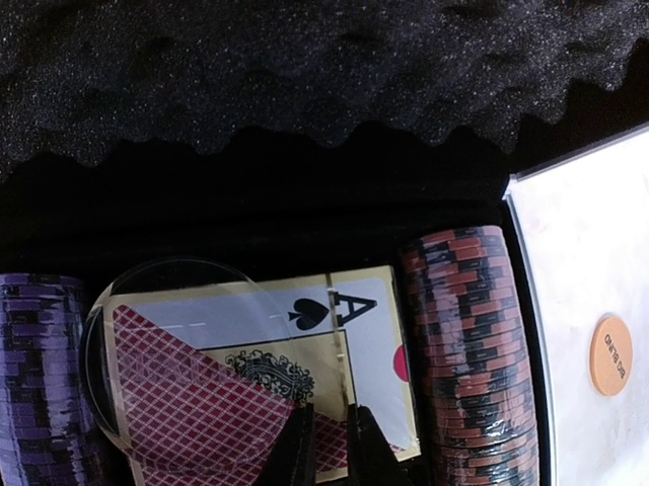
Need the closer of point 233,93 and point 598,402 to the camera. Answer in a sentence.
For point 233,93 versus point 598,402, closer to the camera is point 233,93.
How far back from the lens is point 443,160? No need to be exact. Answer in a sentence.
Relative to the camera, point 443,160 sits at a depth of 11 centimeters.
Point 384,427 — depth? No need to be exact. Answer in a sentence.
The camera sees point 384,427 at a depth of 10 centimeters.
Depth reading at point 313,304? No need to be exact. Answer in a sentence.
Along the camera's viewing axis, point 313,304 is 10 centimeters out.
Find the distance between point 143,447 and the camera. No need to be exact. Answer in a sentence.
Point 143,447 has a depth from the camera of 8 centimeters.
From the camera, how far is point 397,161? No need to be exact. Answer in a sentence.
From where the picture was taken, point 397,161 is about 11 centimeters away.
